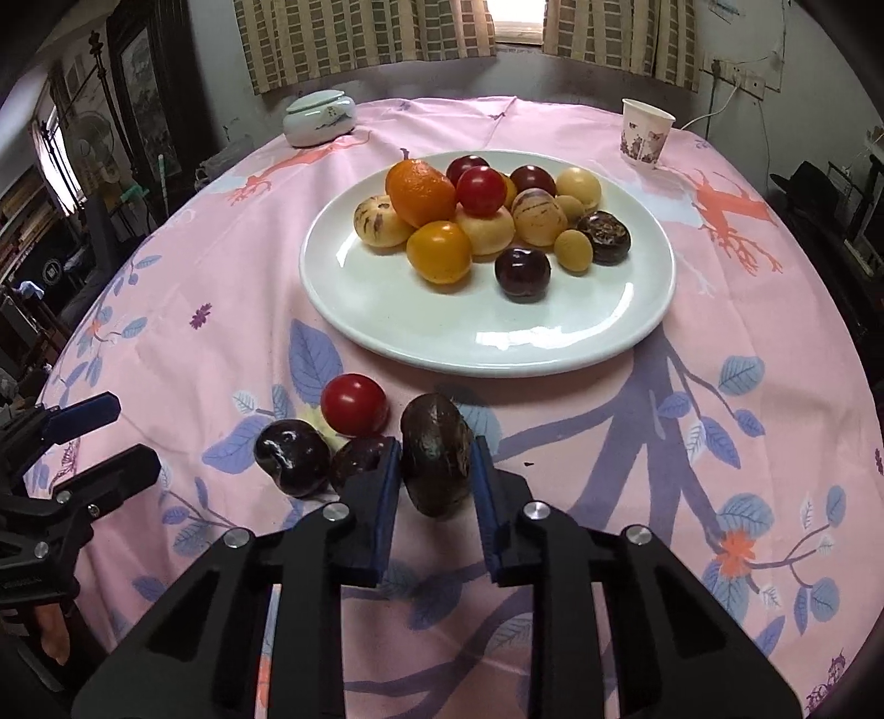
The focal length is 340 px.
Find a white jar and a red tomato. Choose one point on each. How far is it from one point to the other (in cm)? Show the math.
White jar: at (324, 115), depth ≈ 43.3 cm
Red tomato: at (354, 405), depth ≈ 14.7 cm
Difference in the image plane ≈ 45.3 cm
Depth difference = 43.3 − 14.7 = 28.6 cm
Total distance = √(difference in the image plane² + depth difference²) = √(45.3² + 28.6²) = 53.6 cm
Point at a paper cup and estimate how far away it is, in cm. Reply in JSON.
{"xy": [646, 123], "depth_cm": 27.3}
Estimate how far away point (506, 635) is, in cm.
10.2
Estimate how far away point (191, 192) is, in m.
1.149
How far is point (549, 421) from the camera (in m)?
0.158
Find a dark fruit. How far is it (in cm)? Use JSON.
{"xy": [293, 453], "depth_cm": 13.1}
